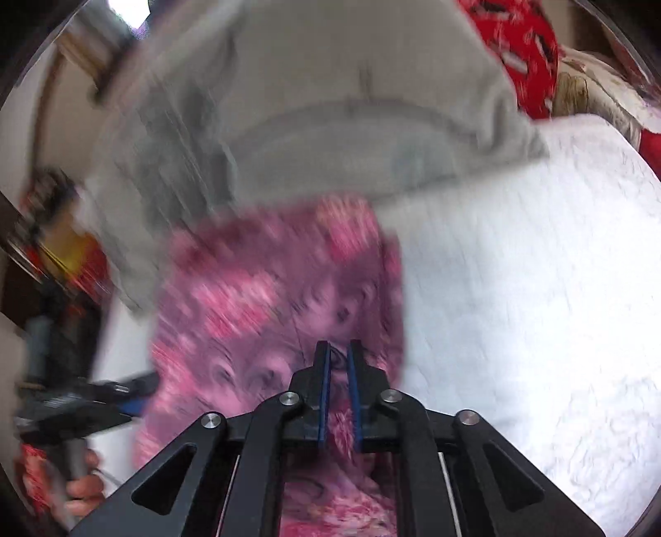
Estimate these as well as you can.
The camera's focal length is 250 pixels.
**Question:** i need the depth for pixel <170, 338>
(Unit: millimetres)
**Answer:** 155 mm

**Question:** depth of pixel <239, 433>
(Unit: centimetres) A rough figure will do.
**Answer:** 6 cm

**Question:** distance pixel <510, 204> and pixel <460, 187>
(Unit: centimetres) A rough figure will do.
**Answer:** 4 cm

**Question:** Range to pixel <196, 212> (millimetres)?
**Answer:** 210 mm

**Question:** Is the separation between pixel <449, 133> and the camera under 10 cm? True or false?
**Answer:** false

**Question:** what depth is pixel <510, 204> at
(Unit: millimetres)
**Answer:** 131 mm

